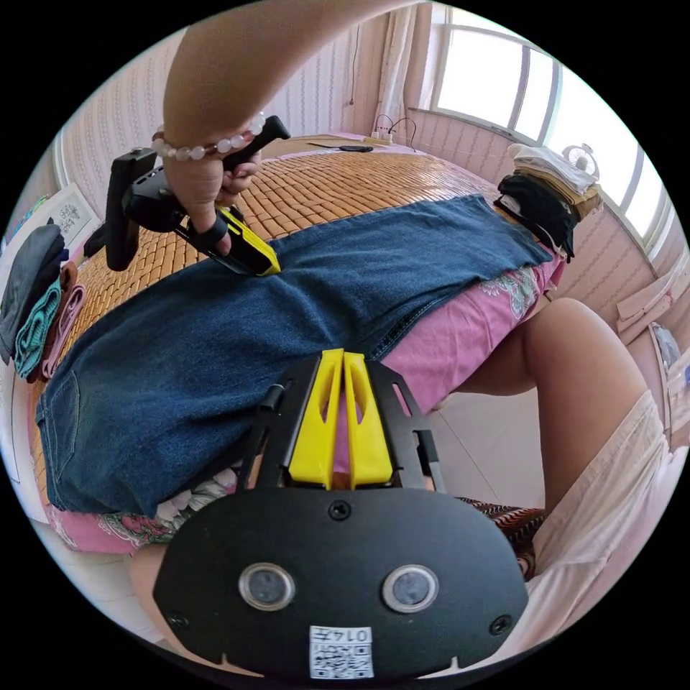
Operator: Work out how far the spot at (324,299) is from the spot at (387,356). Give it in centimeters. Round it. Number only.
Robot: 9
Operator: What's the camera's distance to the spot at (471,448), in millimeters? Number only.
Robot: 711
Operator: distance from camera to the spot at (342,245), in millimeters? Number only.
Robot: 277
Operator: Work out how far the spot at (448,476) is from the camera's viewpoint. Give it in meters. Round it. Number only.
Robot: 0.66
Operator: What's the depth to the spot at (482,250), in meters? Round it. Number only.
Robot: 0.31
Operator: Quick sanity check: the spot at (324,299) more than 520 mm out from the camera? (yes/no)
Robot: No.
